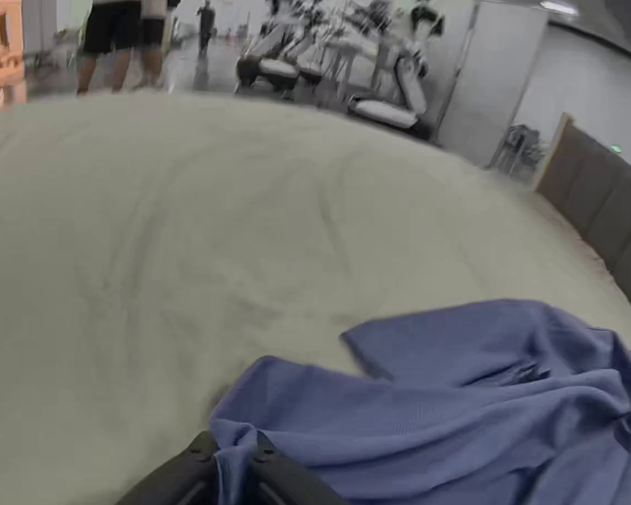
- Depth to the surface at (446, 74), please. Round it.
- 312 cm
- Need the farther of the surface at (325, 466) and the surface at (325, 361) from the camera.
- The surface at (325, 361)
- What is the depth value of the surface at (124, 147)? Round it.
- 38 cm
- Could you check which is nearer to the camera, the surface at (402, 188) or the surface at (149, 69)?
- The surface at (402, 188)
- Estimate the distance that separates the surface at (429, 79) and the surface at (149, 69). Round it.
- 310 cm
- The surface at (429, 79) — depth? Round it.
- 339 cm
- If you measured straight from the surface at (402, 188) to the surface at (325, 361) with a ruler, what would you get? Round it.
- 42 cm
